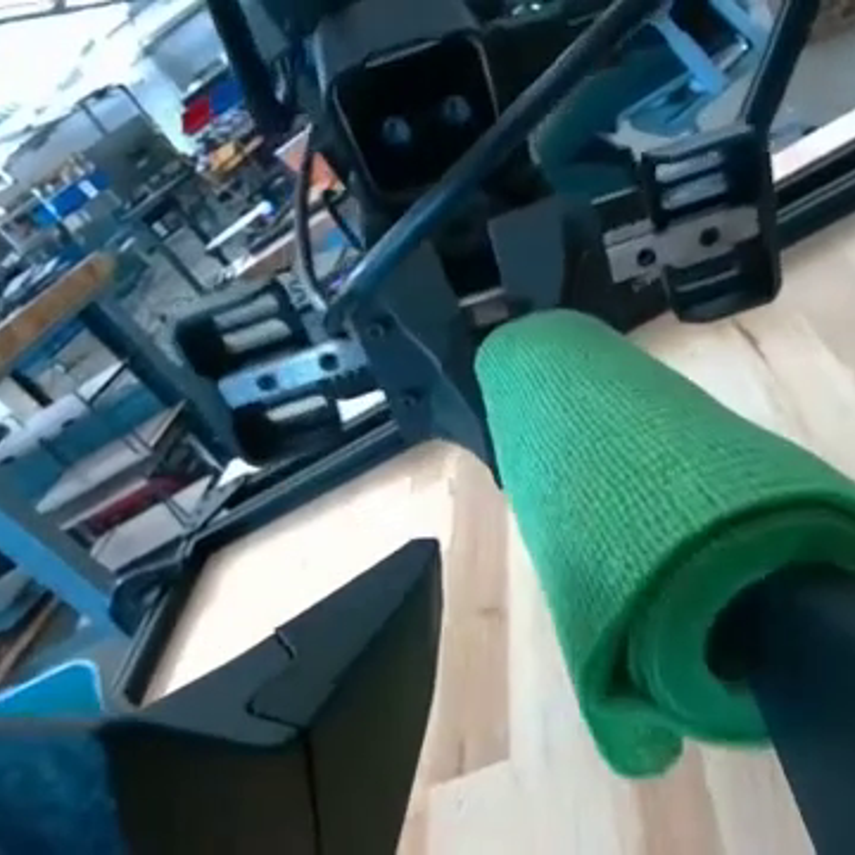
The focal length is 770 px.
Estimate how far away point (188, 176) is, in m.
4.931
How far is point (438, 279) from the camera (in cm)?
21.0
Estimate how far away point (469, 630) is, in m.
0.433
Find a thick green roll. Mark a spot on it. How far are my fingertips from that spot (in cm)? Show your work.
Where the fingertips would meet: pixel (594, 568), depth ~ 11.0 cm
Thick green roll: pixel (673, 502), depth ~ 8.9 cm
Forward = object depth - fingertip depth = 8.9 - 11.0 = -2.1 cm
Right of the fingertips ~ 0.7 cm
Down from the fingertips ~ -1.1 cm
Straight-line distance = sqrt(forward**2 + right**2 + down**2) = sqrt((-2.1)**2 + 0.7**2 + (-1.1)**2) = 2.5 cm
